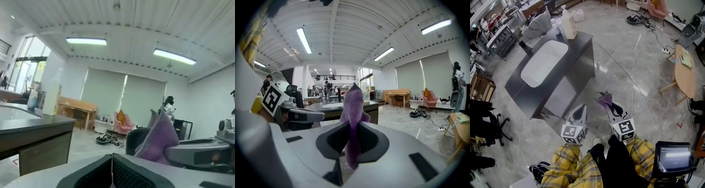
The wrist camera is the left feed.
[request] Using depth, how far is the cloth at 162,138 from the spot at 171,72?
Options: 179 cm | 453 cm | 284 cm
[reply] 453 cm
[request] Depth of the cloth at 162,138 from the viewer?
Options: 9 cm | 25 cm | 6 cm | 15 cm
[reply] 15 cm
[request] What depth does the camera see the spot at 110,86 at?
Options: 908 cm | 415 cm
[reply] 415 cm
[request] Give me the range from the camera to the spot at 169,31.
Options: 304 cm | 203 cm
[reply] 203 cm
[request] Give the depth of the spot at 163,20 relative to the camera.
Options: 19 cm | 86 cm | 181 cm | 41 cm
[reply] 181 cm
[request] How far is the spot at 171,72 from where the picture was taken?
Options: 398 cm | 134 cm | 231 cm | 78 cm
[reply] 398 cm
